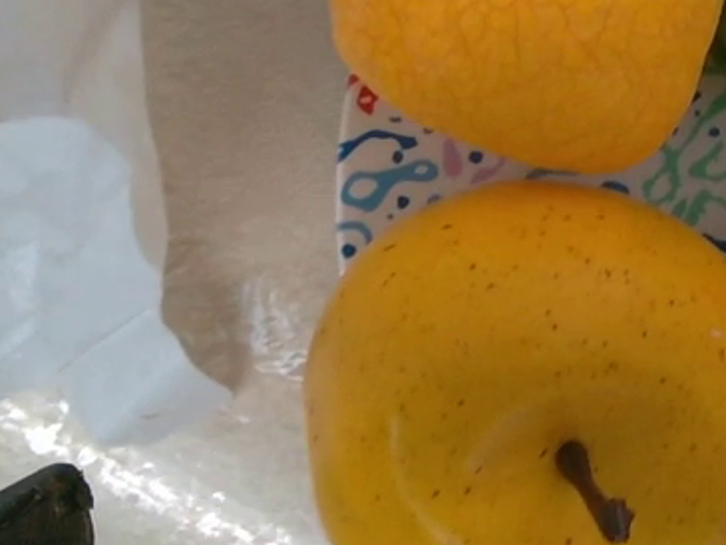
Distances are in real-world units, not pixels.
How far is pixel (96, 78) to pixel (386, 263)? 0.098 m.
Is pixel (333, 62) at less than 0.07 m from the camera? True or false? False.
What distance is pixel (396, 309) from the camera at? 0.110 m.
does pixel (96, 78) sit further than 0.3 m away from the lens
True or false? False.
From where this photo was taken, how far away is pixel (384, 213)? 0.167 m.
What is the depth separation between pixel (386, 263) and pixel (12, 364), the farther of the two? 0.074 m.
